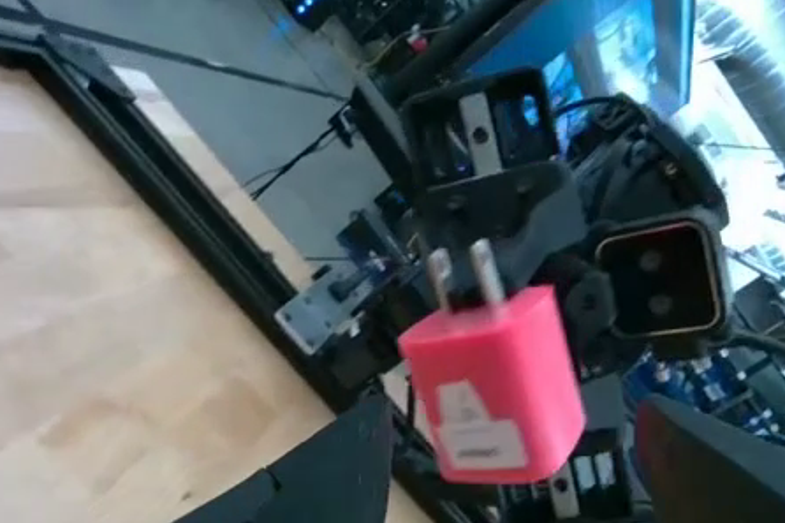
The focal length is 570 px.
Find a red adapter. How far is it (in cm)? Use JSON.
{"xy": [486, 354], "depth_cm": 12.8}
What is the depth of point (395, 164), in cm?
95.1
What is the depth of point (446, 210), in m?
0.204
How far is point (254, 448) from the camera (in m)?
0.412
